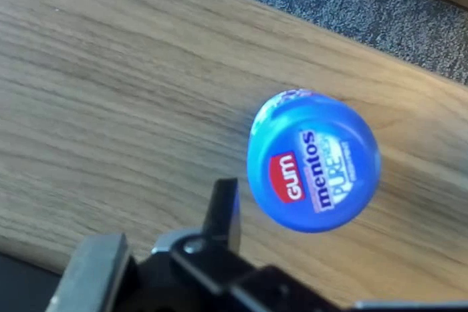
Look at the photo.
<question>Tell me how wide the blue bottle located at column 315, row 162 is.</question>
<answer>5.2 cm.</answer>
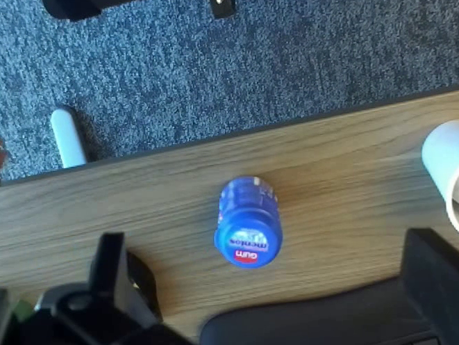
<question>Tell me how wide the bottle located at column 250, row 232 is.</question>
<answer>5.6 cm.</answer>
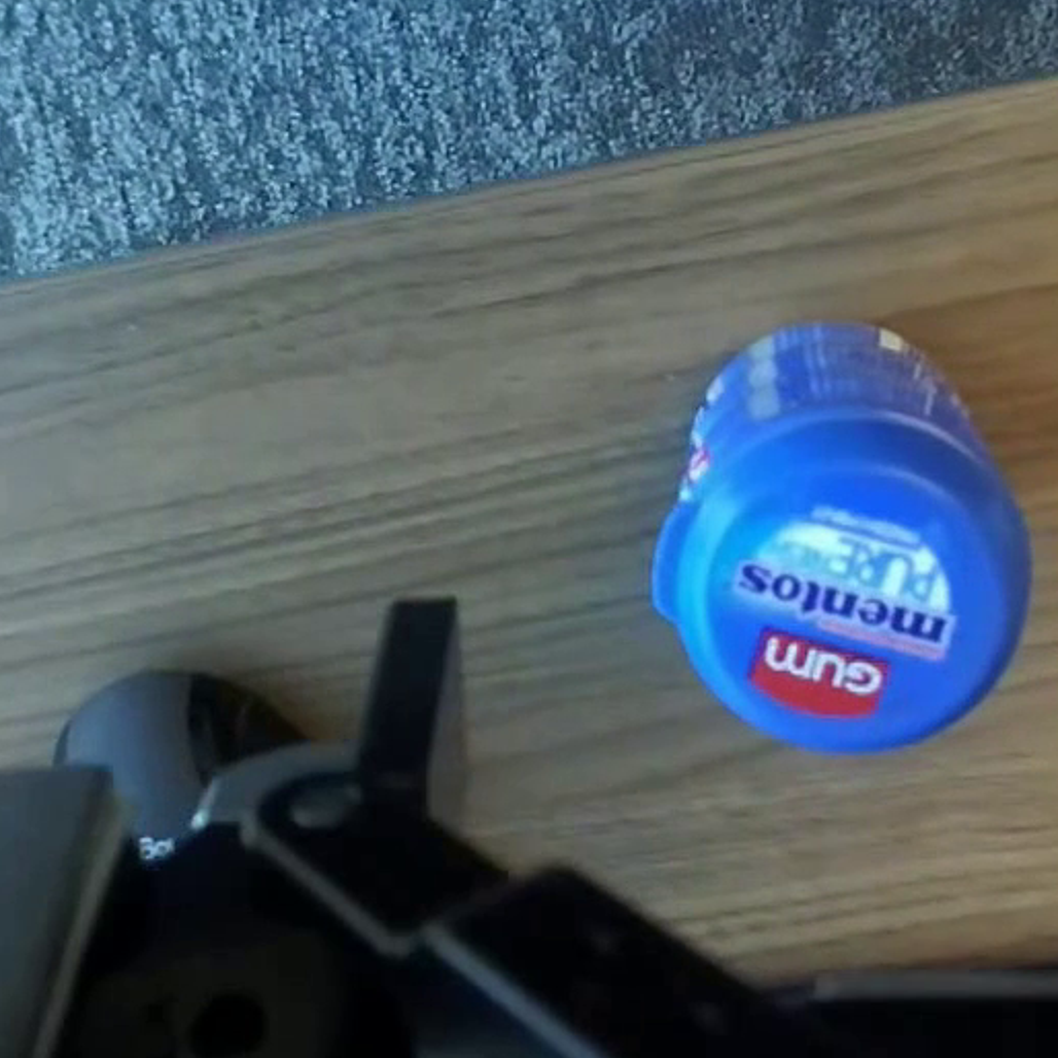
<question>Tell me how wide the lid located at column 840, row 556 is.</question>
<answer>5.4 cm.</answer>
